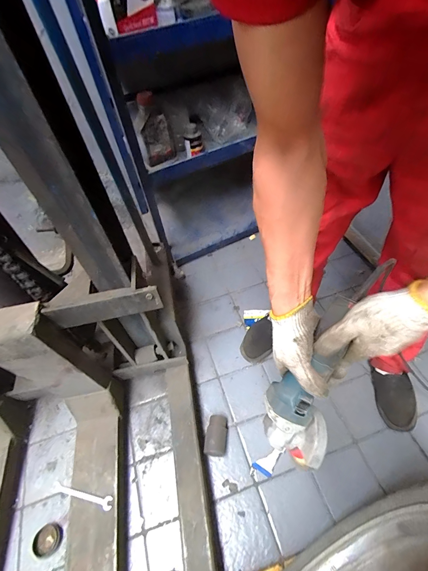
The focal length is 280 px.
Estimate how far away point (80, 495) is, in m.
0.697
